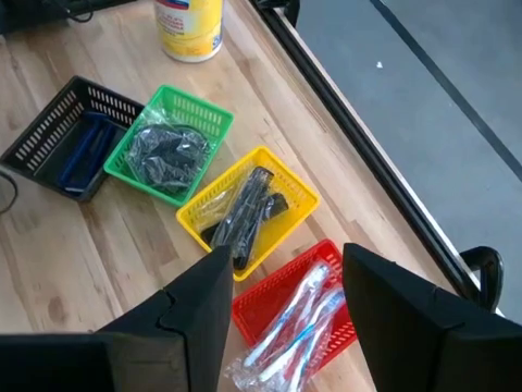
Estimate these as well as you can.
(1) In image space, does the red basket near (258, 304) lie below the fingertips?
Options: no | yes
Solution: yes
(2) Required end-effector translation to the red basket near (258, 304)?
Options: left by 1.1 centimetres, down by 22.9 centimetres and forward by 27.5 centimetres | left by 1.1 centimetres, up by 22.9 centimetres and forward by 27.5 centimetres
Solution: left by 1.1 centimetres, down by 22.9 centimetres and forward by 27.5 centimetres
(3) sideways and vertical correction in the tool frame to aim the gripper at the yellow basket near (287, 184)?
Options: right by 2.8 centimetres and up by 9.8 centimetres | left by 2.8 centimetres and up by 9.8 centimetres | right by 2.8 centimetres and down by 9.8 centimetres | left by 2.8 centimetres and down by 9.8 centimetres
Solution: right by 2.8 centimetres and down by 9.8 centimetres
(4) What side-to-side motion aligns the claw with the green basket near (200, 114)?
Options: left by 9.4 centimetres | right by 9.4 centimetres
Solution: left by 9.4 centimetres
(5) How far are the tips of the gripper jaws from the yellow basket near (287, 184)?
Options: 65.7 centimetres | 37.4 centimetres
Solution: 37.4 centimetres
